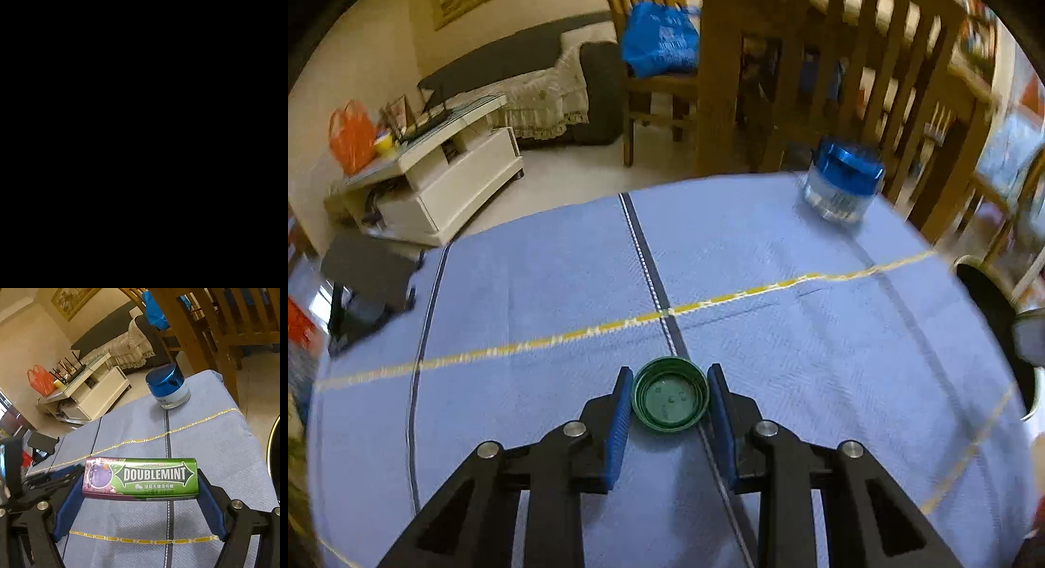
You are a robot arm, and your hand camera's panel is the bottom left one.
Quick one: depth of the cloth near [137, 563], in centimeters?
12.9 cm
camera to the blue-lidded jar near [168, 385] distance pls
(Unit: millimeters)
252 mm
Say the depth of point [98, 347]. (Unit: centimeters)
260.9 cm
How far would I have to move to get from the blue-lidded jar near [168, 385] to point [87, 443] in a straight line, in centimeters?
22.2 cm
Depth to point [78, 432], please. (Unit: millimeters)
431 mm
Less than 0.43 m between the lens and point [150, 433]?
Yes
